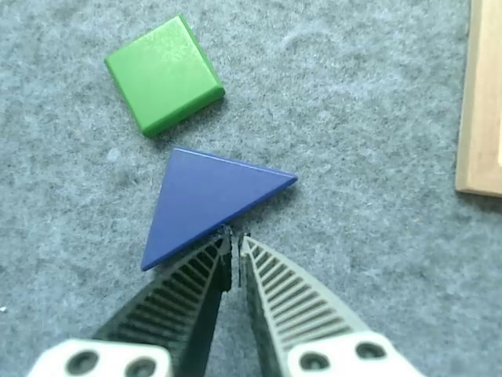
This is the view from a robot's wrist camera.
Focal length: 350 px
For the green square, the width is 3.5 cm.
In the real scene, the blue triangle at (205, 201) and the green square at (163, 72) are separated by 5.2 cm, point to point.
